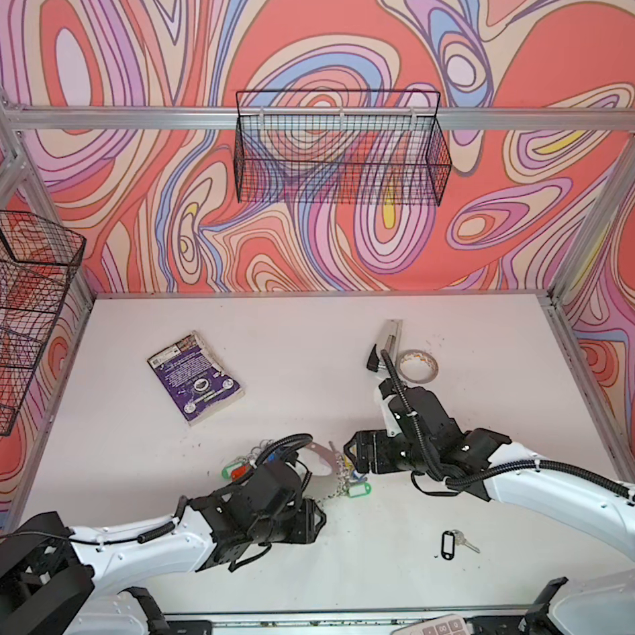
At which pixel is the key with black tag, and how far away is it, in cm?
(450, 539), 85.6 cm
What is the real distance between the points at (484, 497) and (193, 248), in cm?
85.8
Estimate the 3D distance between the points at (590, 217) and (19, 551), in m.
1.226
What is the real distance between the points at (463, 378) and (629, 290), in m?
0.380
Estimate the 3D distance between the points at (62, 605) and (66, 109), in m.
0.864
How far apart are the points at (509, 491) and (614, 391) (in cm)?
66.3
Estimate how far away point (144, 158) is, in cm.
100.5
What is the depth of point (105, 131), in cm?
95.8
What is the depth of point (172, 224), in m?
1.127
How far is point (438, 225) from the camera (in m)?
1.143
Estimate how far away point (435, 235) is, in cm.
116.4
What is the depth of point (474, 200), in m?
1.099
